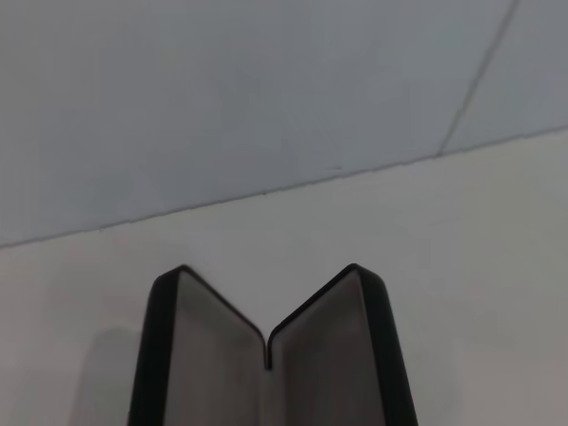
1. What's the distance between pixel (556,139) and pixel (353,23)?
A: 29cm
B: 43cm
A
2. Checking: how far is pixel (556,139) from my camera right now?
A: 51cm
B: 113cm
A
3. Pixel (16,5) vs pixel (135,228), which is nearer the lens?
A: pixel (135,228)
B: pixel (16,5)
B
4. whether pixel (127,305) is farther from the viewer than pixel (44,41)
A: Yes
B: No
A
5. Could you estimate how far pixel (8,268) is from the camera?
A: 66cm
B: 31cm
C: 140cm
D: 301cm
B
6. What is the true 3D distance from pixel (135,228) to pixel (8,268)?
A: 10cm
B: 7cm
B
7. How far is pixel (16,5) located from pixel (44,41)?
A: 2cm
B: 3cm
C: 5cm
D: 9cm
A
